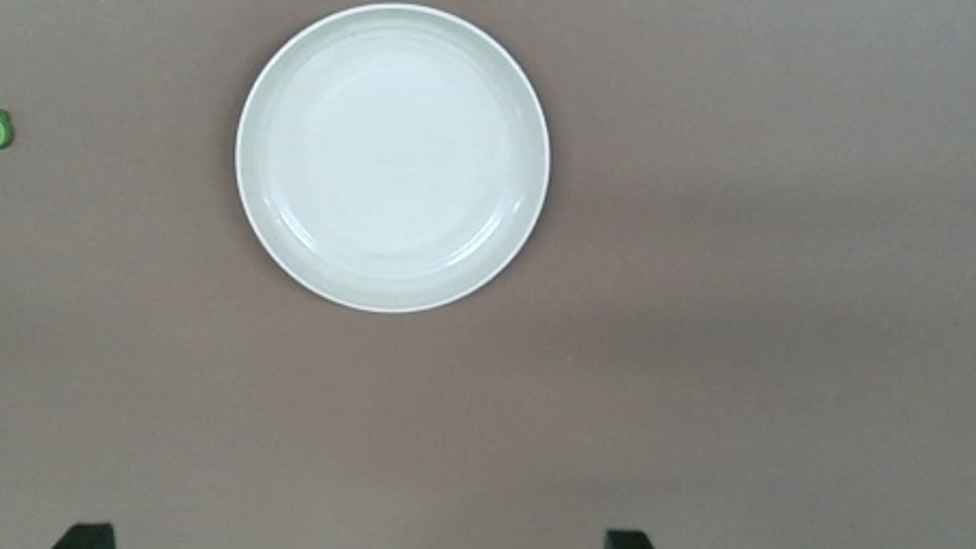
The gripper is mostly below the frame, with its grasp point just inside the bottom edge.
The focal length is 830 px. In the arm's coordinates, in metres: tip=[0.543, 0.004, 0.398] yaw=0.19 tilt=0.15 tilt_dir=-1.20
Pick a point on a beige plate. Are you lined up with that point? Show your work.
Beige plate: pixel (394, 157)
Spot straight below the gripper: (382, 182)
Error right in the picture ≈ 0.008 m
Error up in the picture ≈ 0.017 m
Picture right, in the arm's axes = (cos(yaw), sin(yaw)) = (cos(0.19), sin(0.19)) = (0.982, 0.189)
Picture up, in the arm's axes = (-sin(yaw), cos(yaw)) = (-0.189, 0.982)
Move = error right × picture right + error up × picture up = 0.008 × (0.982, 0.189) + 0.017 × (-0.189, 0.982) = (0.005, 0.018) m
Target = tip + move = (0.543, 0.004) + (0.005, 0.018) = (0.548, 0.022) m
Distance to move = √(0.005² + 0.018²) = 0.019 m
Lined up (within 0.02 m)? 0.019 < 0.02, so yes
